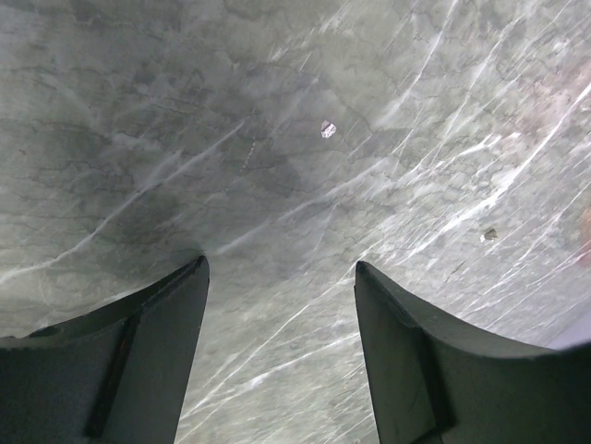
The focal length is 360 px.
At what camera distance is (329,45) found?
114 mm

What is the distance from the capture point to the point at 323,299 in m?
0.212

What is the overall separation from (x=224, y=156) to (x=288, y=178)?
29 millimetres

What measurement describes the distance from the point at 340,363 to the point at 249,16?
0.841ft

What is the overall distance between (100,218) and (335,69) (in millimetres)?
92

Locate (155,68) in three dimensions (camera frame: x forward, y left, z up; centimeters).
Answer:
(9.7, 3.7, 4.2)

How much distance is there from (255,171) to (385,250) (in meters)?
0.106

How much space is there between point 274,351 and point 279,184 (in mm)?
128

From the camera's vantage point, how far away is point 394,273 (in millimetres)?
230

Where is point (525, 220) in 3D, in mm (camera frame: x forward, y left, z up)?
(269, -174, 3)

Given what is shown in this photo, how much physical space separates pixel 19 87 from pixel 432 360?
0.110m

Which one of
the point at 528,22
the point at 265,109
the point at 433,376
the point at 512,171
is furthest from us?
the point at 512,171

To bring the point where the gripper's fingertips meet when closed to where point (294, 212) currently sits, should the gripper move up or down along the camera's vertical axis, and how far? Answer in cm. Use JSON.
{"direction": "up", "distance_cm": 2.3}

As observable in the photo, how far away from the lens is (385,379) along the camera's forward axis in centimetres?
10.0

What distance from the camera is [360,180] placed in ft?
0.527

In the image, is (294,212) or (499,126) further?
(499,126)

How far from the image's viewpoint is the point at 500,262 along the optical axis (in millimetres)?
300

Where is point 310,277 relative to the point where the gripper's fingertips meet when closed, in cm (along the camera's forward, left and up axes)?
(4.3, -1.5, -1.1)

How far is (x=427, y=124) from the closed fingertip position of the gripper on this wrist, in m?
0.088

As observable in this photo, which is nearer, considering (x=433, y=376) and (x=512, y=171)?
(x=433, y=376)

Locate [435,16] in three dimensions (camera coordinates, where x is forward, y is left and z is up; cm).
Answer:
(12.4, -4.9, 7.2)

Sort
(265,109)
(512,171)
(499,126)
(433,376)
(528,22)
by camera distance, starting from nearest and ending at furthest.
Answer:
(433,376) → (265,109) → (528,22) → (499,126) → (512,171)

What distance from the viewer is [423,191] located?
0.613 feet

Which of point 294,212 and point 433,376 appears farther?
point 294,212

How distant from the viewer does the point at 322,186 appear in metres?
0.153

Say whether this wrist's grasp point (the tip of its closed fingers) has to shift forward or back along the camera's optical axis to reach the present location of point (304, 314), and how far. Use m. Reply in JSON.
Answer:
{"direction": "forward", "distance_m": 0.064}

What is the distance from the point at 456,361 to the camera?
5.7 cm
